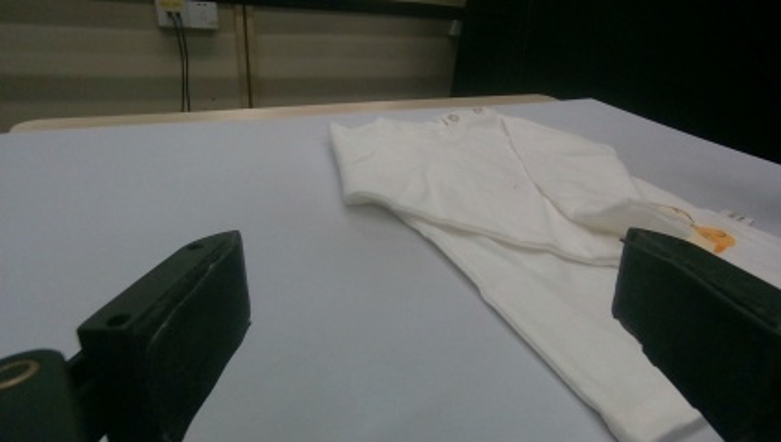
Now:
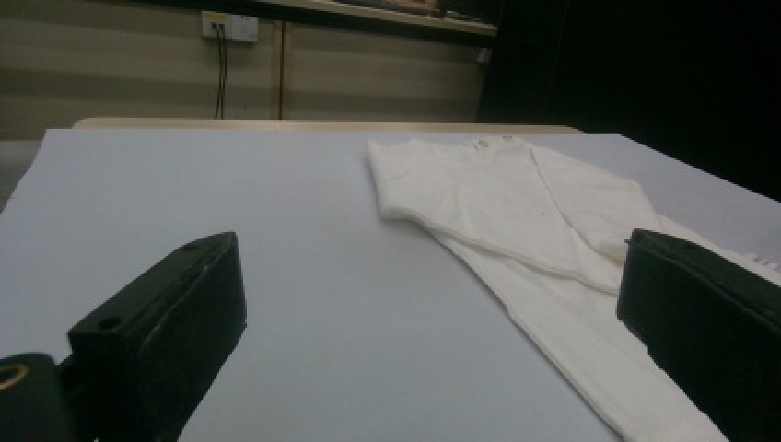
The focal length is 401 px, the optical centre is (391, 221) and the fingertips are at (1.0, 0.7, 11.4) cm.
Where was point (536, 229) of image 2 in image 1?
[509, 202]
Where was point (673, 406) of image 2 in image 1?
[650, 376]
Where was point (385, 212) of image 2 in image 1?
[349, 198]
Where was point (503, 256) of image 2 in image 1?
[474, 234]
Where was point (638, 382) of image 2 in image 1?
[614, 353]
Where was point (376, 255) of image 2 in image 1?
[341, 243]
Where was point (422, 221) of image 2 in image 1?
[388, 204]
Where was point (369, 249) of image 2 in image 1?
[333, 238]
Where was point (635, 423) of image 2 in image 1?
[613, 399]
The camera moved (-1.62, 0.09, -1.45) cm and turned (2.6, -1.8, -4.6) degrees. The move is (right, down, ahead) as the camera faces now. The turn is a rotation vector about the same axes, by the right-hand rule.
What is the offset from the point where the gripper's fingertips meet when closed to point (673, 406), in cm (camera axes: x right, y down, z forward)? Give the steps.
Match in image 1: (650, 376)
Lens distortion: small
With the camera's turn undone = (650, 376) rotated by (-2.6, 1.8, 4.6) degrees = (659, 423)
Parallax in y = 423 − 406 = 17 px
Pixels from centre = 423 − 221 = 202 px
Depth = (focal length × move down − pixels from centre × move ahead) / parallax = (401 × 0.09 − 202 × (-1.45)) / 17 = (36.09 − (-292.9)) / 17 = 328.99 / 17 = 19.4 cm
Right of the camera ≈ 13.8 cm
Down from the camera ≈ 9.1 cm
From the fingertips = (right, down, depth) − fingertips = (13.8, 9.1, 19.4) − (1.0, 0.7, 11.4) = (12.8, 8.4, 8.0) cm
Is that point where the fingertips would close? no
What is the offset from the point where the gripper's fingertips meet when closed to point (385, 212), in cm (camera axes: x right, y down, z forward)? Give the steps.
Match in image 1: (349, 198)
Lens distortion: small
With the camera's turn undone = (349, 198) rotated by (-2.6, 1.8, 4.6) degrees = (363, 213)
Parallax in x = 363 − 385 = -22 px
Pixels from centre = 363 − 391 = -28 px
Depth = (focal length × move right − pixels from centre × move ahead) / parallax = (401 × (-1.62) − (-28) × (-1.45)) / (-22) = (-649.62 − 40.6) / (-22) = -690.22 / (-22) = 31.4 cm
Right of the camera = (x − centre x) × depth / focal length = (385 − 391) × 31.4 / 401 = -0.5 cm
Down from the camera = (y − centre y) × depth / focal length = (212 − 221) × 31.4 / 401 = -0.7 cm
From the fingertips = (right, down, depth) − fingertips = (-0.5, -0.7, 31.4) − (1.0, 0.7, 11.4) = (-1.5, -1.4, 20.0) cm
Is that point where the fingertips would close? no
